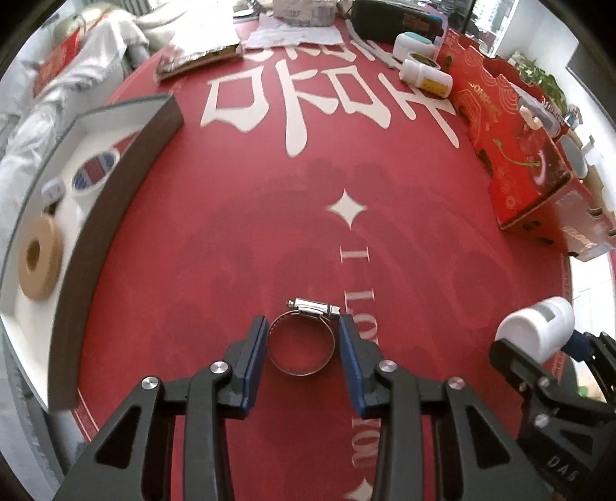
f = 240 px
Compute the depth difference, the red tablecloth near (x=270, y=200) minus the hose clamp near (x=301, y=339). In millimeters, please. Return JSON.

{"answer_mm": 25}

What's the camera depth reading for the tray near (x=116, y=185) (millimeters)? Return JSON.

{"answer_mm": 126}

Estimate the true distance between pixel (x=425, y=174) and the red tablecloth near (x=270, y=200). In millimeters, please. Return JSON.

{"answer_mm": 124}

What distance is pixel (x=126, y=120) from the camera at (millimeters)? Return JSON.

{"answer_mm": 174}

